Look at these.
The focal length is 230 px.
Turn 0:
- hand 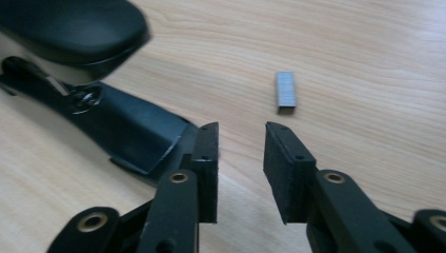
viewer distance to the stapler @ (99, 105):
17 centimeters
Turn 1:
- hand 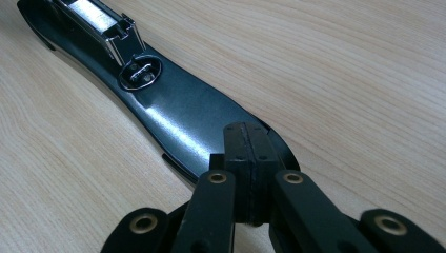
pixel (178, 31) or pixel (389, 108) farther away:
pixel (178, 31)
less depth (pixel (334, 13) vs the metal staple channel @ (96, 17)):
the metal staple channel @ (96, 17)
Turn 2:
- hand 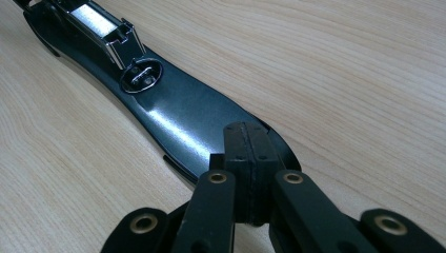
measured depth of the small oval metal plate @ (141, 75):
14 centimeters
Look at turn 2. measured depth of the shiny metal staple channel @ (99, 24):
12 centimeters
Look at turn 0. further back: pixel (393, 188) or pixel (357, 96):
pixel (357, 96)
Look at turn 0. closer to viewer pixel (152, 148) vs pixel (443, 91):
pixel (152, 148)
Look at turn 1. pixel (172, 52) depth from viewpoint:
17 centimeters
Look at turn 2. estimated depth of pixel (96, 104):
15 centimeters
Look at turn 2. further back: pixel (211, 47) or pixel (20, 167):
pixel (211, 47)
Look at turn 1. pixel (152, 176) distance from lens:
12 centimeters
